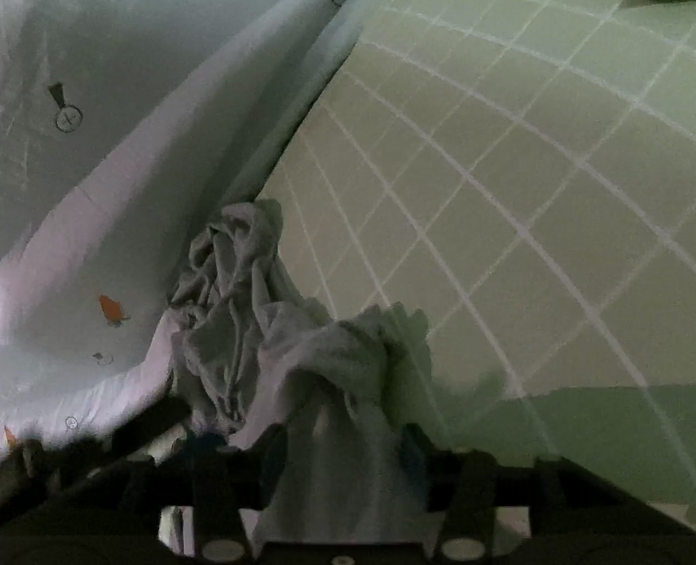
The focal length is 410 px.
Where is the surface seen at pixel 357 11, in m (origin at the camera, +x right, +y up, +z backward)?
(0.010, 0.269, -0.345)

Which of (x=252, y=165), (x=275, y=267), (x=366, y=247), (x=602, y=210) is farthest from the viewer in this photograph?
(x=252, y=165)

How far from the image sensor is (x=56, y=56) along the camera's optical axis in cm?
25.8

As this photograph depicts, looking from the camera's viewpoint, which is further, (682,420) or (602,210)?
(602,210)

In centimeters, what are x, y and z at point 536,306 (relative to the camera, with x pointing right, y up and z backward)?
(7.1, -0.8, -14.5)

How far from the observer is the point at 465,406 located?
0.159 m

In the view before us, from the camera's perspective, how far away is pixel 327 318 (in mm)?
262

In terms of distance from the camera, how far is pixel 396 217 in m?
0.232

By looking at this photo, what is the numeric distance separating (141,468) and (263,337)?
8.32 inches

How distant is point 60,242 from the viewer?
1.266 feet

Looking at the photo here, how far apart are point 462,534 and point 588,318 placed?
0.099m

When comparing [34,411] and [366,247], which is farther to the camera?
[34,411]

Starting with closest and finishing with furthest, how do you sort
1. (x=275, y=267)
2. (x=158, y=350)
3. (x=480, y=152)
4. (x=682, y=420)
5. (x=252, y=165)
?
(x=682, y=420) < (x=480, y=152) < (x=275, y=267) < (x=252, y=165) < (x=158, y=350)

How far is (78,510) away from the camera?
5.4 cm

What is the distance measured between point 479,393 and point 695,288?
0.305ft

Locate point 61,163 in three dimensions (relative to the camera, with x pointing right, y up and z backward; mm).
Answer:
(-284, 129, -331)

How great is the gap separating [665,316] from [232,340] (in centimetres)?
28.4

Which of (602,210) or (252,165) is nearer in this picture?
(602,210)

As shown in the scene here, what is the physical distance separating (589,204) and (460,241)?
0.065m

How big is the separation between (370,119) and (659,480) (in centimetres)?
27.8

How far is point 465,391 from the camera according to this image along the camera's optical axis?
161mm

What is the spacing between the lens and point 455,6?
240 millimetres

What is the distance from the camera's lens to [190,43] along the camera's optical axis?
1.020ft
